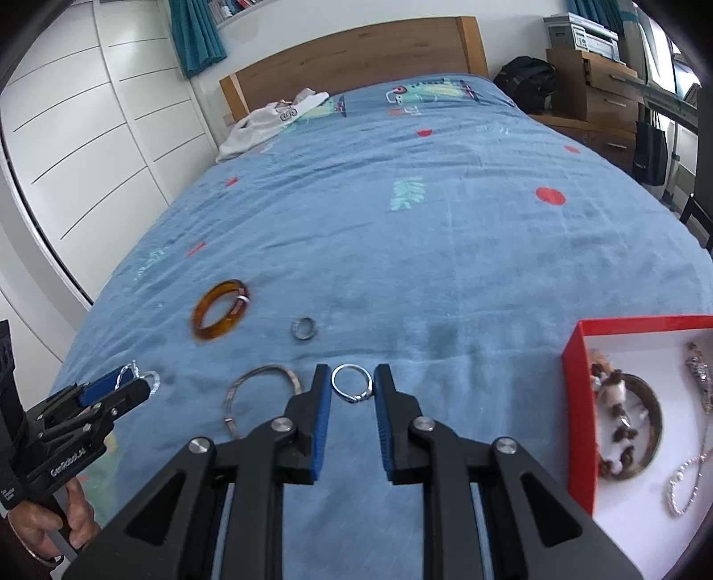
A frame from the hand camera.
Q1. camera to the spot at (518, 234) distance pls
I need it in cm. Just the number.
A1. 23.7

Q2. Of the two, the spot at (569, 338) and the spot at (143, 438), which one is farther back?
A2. spot at (143, 438)

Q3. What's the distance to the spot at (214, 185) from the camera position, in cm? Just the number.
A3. 73.9

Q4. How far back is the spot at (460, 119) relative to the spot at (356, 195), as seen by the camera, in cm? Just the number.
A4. 23.1

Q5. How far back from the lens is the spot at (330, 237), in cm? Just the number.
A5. 31.0

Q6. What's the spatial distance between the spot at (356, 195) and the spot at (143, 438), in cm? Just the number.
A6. 40.6

